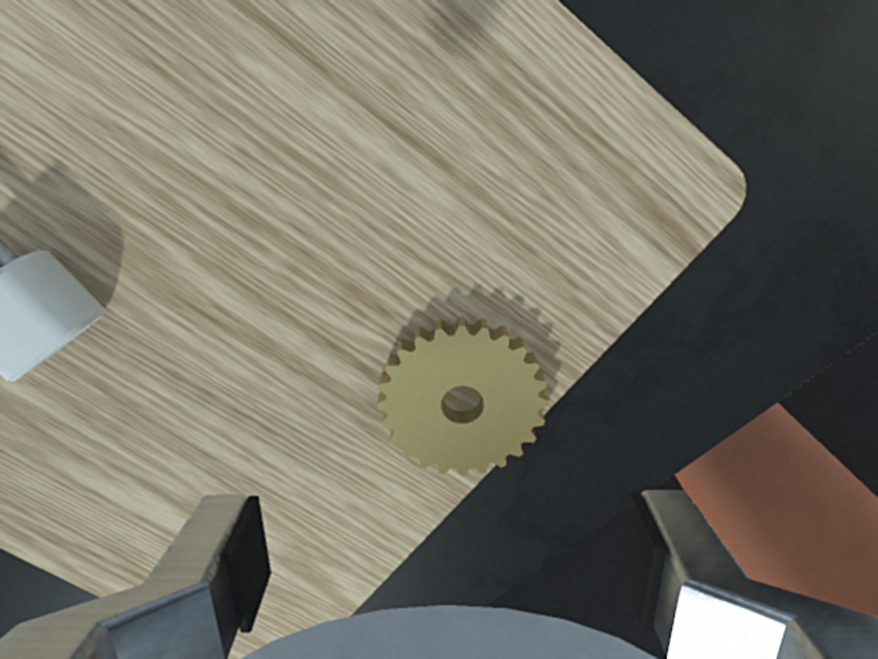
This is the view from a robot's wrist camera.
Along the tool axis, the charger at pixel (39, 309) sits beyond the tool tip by 0.06 m.
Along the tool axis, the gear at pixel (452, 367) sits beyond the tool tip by 0.07 m.
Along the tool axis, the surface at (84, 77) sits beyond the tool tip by 0.08 m.
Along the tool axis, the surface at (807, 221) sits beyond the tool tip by 0.08 m.
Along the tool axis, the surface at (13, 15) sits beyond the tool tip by 0.08 m.
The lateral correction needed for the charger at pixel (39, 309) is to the left.
